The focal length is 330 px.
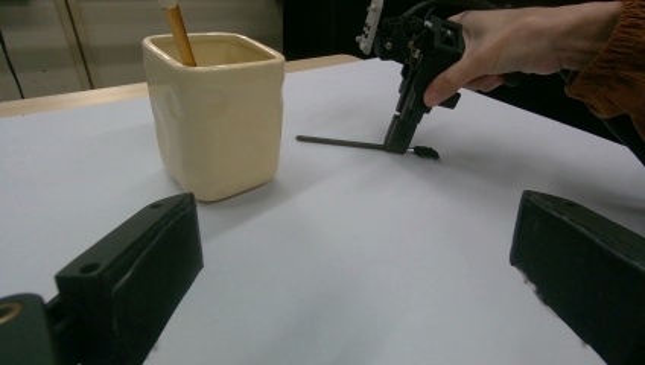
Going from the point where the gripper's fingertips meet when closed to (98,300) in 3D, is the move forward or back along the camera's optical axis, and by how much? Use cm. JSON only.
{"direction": "back", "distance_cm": 5.9}

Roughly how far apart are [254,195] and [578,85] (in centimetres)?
28.6

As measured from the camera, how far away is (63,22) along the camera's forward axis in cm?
111.2

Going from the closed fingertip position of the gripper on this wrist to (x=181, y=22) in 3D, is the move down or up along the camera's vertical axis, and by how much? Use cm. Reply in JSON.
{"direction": "up", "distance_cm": 9.6}

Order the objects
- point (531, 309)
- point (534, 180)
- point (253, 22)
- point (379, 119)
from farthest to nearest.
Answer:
point (253, 22) > point (379, 119) > point (534, 180) > point (531, 309)

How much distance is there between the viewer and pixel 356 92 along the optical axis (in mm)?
511

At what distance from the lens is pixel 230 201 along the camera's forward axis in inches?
10.64

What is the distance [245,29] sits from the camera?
1631 mm

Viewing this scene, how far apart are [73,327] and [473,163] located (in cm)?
38.9

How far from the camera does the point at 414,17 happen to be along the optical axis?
0.290 metres

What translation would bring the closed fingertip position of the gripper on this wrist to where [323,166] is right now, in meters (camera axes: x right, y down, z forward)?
(-0.009, -0.023, 0.217)

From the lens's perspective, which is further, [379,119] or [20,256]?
[379,119]

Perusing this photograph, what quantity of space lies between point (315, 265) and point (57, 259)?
0.164m

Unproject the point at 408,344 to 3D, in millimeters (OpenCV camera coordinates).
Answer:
(50, 94, 191)

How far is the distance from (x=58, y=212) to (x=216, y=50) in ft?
0.560

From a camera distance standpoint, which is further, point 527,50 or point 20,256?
point 527,50

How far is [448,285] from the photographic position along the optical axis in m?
0.230

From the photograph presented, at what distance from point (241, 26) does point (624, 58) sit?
1636 mm

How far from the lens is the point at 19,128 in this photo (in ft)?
1.027

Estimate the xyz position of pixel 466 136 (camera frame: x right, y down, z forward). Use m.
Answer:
(0.189, -0.061, 0.433)

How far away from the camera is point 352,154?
0.358 meters

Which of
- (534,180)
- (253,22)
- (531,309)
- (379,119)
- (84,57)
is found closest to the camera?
(531,309)

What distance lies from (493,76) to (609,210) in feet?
0.601

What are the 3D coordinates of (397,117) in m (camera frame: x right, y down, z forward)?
(0.078, -0.068, 0.346)

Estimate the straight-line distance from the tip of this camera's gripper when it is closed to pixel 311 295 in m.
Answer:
0.116

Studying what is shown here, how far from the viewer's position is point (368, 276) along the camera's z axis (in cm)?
22.7

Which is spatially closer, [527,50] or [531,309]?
[531,309]
